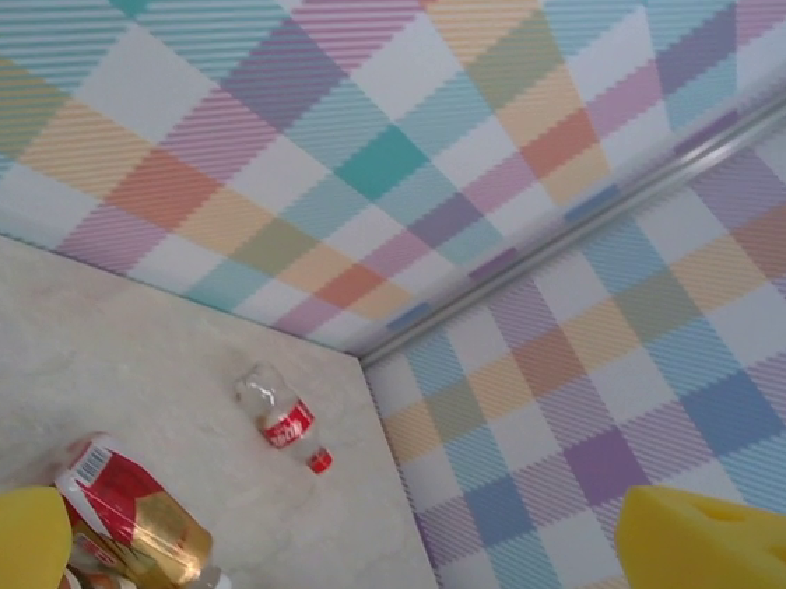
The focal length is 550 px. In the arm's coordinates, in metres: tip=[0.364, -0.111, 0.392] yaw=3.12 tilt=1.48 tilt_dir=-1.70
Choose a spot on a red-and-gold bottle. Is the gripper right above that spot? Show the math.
Red-and-gold bottle: pixel (130, 509)
Going straight down, the gripper lands: below the picture
Offset right in the picture ≈ 0.110 m
Offset up in the picture ≈ 0.201 m
Picture right, in the arm's axes = (cos(yaw), sin(yaw)) = (cos(3.12), sin(3.12)) = (-1.000, 0.022)
Picture up, in the arm's axes = (-sin(yaw), cos(yaw)) = (-0.022, -1.000)
Move = offset right · picture right + offset up · picture up = 0.110 · (-1.000, 0.022) + 0.201 · (-0.022, -1.000) = (-0.114, -0.199) m
Target = tip + move = (0.364, -0.111) + (-0.114, -0.199) = (0.250, -0.310) m
Distance to move = √((-0.114)² + (-0.199)²) = 0.229 m
Lined up (within 0.02 m)? 0.229 ≥ 0.02, so no
